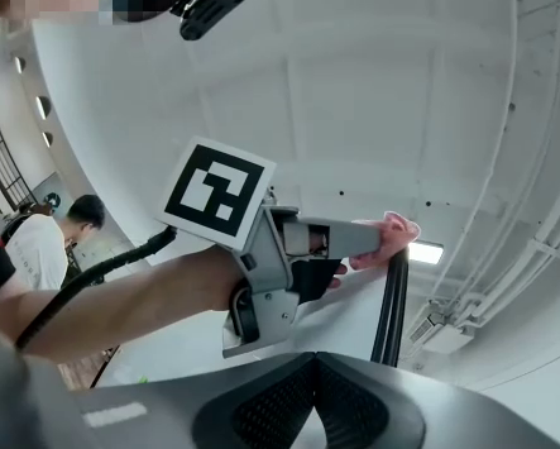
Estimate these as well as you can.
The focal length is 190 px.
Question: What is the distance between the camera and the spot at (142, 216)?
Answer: 3.64 m

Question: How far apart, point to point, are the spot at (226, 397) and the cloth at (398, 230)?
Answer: 0.21 m

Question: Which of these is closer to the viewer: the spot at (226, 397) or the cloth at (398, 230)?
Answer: the spot at (226, 397)

